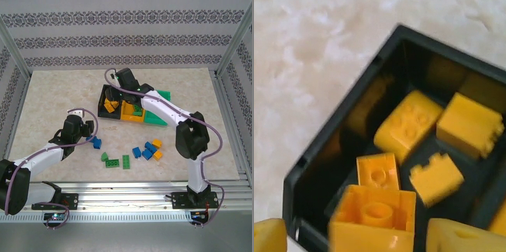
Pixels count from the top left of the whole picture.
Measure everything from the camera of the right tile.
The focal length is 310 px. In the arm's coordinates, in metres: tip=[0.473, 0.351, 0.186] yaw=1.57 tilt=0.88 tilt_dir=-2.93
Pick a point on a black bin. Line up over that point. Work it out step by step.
Black bin: pixel (348, 114)
Spot straight below the gripper: (357, 234)
Error right in the picture: about -0.029 m
Error up in the picture: about 0.084 m
Picture right, in the arm's axes = (cos(yaw), sin(yaw)) = (cos(1.57), sin(1.57)) = (0.001, 1.000)
Picture up, in the arm's axes = (-sin(yaw), cos(yaw)) = (-1.000, 0.001)
Move = error right * picture right + error up * picture up = -0.029 * (0.001, 1.000) + 0.084 * (-1.000, 0.001) = (-0.084, -0.029) m
New position = tip + move = (0.473, 0.351) + (-0.084, -0.029) = (0.389, 0.322) m
Length of the move = sqrt((-0.084)^2 + (-0.029)^2) = 0.089 m
Lined up to begin with (within 0.02 m)? 0.089 >= 0.02, so no
